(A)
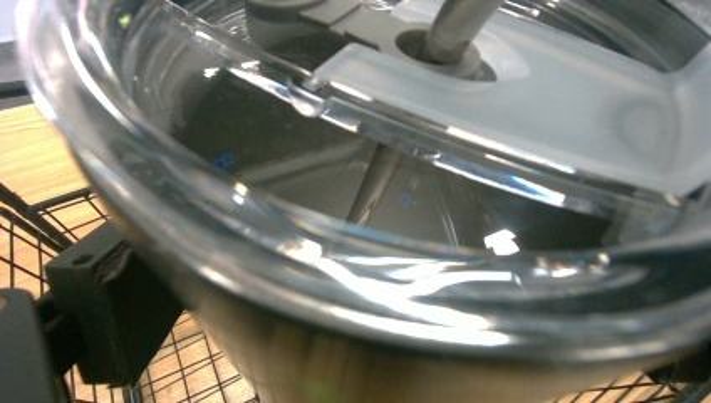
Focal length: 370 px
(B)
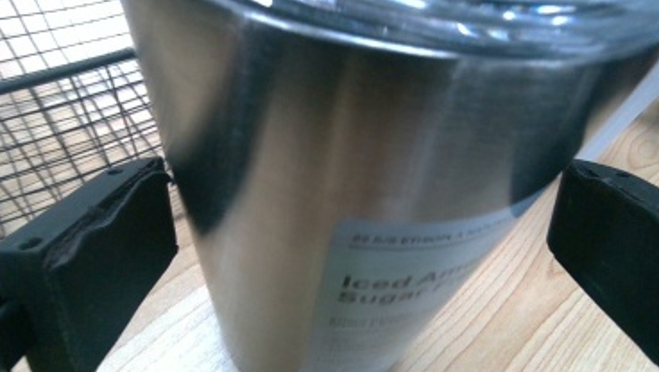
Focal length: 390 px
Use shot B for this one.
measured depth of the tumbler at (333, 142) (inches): 1.6
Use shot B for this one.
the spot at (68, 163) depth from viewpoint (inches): 8.7
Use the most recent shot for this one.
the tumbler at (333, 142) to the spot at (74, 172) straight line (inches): 8.9
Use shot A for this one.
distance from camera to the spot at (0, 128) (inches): 9.9
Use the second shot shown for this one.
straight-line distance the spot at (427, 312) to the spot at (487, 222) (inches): 1.6
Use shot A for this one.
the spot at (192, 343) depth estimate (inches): 6.8
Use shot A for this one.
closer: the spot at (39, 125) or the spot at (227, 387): spot at (227, 387)
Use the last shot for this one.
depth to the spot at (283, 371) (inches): 4.8
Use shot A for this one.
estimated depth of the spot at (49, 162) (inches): 9.3
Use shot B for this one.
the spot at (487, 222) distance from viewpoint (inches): 2.4
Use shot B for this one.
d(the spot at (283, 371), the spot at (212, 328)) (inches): 2.5
